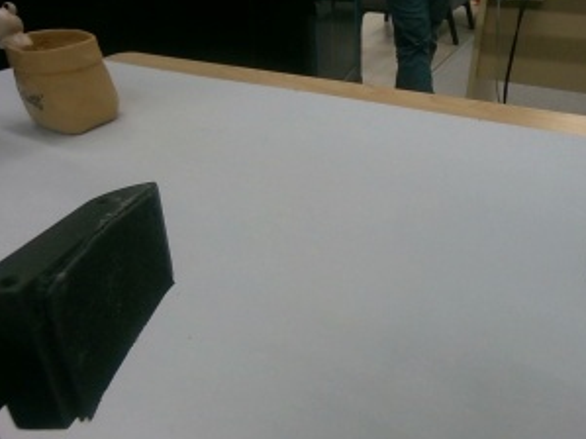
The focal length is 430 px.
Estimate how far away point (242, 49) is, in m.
1.416
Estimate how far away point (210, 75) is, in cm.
58.0
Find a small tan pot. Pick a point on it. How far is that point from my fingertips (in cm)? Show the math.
Where the fingertips would meet: at (383, 232), depth ≈ 11.2 cm
Small tan pot: at (61, 73), depth ≈ 36.5 cm
Ahead = object depth - fingertip depth = 36.5 - 11.2 = 25.3 cm
Right of the fingertips ≈ -25.8 cm
Down from the fingertips ≈ -12.2 cm
Straight-line distance = √(ahead² + right² + down²) = √(25.3² + (-25.8)² + (-12.2)²) = 38.1 cm
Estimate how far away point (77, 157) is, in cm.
35.9
